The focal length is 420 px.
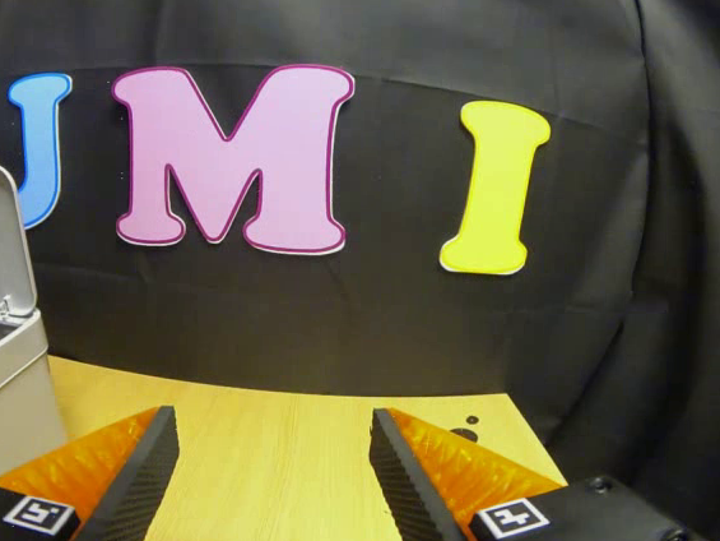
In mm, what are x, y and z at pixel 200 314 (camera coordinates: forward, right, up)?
(657, -271, -88)

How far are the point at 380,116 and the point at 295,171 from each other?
16.1 cm

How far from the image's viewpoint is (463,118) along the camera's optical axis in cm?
59.1

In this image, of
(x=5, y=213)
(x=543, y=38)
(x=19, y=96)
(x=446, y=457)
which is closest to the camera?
(x=446, y=457)

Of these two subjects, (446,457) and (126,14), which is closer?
(446,457)

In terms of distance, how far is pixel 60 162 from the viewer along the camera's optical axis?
506 mm

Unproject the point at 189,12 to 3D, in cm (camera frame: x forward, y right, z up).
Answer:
(46.6, -23.6, 45.5)

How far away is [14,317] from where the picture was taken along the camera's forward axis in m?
0.337

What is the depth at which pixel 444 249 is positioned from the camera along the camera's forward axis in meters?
0.664

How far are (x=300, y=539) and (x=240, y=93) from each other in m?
0.703

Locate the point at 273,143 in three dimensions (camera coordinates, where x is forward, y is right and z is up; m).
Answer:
(0.555, -0.120, 0.209)

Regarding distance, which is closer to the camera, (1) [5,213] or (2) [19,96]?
(1) [5,213]

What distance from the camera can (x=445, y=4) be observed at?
53.3cm

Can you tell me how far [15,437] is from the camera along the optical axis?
0.903 feet

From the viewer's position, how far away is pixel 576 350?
0.827 meters

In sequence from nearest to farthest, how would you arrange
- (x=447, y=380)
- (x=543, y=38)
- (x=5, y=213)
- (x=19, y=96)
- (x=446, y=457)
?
(x=446, y=457) → (x=5, y=213) → (x=19, y=96) → (x=543, y=38) → (x=447, y=380)

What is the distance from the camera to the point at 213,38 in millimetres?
488

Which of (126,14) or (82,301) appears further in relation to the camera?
(82,301)

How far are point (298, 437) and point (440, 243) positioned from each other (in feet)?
1.421

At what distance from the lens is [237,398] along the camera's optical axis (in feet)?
2.324

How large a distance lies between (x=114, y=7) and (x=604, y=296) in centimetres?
113.1

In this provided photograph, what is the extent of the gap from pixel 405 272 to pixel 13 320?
1.888 feet

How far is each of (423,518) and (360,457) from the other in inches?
22.97
